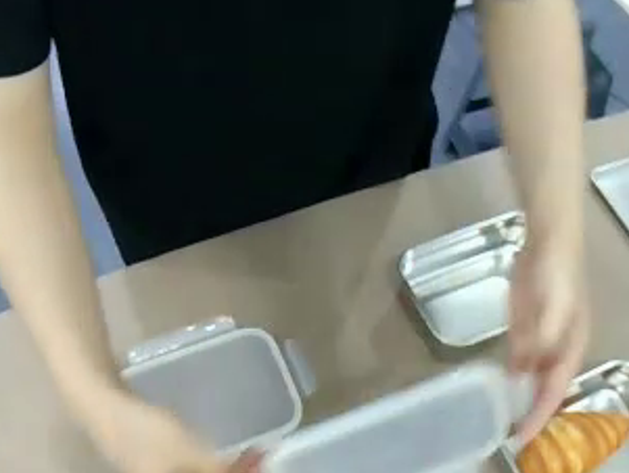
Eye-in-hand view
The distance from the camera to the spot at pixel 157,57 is 63.1 cm.
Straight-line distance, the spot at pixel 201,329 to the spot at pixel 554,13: 49.5 cm.
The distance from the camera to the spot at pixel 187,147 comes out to 74.0 cm.
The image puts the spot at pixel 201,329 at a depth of 80.3 cm.
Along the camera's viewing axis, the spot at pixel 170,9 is 59.0 cm out.
